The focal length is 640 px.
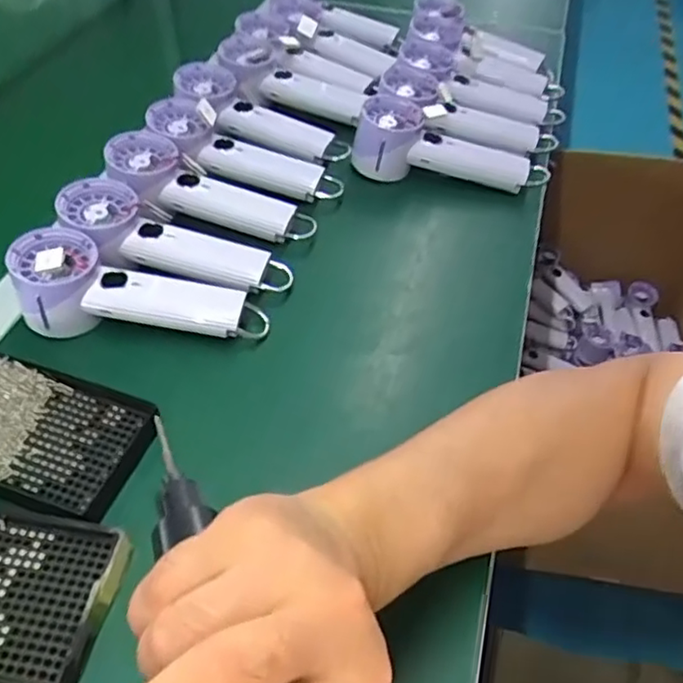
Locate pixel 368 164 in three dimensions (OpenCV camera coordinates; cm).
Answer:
(2.8, -18.0, 65.6)

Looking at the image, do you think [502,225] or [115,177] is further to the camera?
[502,225]

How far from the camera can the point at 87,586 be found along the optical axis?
0.368 metres

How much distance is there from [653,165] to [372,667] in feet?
4.299

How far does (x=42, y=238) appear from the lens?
49.8 centimetres

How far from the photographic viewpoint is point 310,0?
0.857m

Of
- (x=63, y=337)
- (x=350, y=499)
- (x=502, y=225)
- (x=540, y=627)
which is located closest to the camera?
(x=350, y=499)

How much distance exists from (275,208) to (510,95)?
0.338 meters

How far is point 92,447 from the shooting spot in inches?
16.95

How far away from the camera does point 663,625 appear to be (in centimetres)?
115.6

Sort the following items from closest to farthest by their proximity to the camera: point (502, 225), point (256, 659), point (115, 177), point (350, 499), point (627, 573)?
point (256, 659) → point (350, 499) → point (115, 177) → point (502, 225) → point (627, 573)

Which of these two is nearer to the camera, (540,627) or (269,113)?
(269,113)

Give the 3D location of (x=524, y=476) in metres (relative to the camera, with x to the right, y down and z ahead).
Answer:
(0.098, 0.072, 0.344)

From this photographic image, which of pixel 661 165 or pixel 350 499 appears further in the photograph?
pixel 661 165

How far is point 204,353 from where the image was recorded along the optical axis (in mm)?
508

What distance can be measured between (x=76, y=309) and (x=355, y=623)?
0.360m

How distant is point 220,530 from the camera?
0.243m

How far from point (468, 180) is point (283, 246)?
0.702ft

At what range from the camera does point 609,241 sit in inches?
55.12

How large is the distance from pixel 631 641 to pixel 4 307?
1165 mm

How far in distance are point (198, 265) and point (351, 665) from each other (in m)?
0.392

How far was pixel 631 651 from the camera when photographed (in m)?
1.152

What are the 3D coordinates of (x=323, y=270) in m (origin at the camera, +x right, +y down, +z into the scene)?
(-0.016, -0.061, 0.560)
